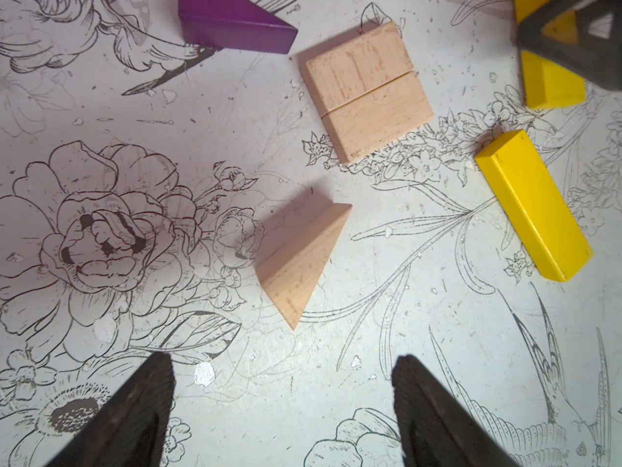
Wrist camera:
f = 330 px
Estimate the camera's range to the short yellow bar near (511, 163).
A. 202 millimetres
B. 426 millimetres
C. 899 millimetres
A. 202 millimetres
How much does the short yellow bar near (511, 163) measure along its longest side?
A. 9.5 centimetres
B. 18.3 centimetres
A. 9.5 centimetres
